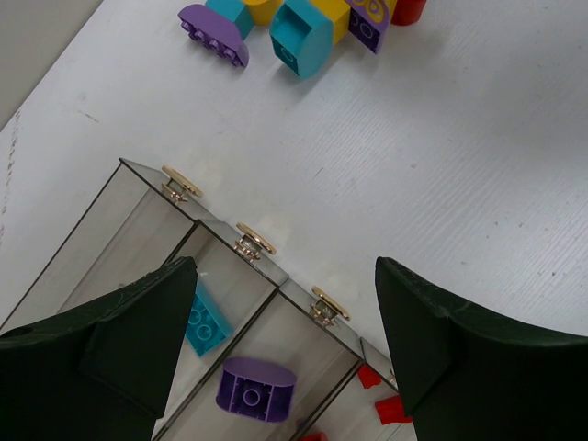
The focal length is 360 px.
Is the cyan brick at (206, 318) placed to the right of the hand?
No
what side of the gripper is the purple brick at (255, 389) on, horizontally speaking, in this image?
left
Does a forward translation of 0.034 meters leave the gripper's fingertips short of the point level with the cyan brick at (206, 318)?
Yes
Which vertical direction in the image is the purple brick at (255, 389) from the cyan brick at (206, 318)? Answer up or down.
down
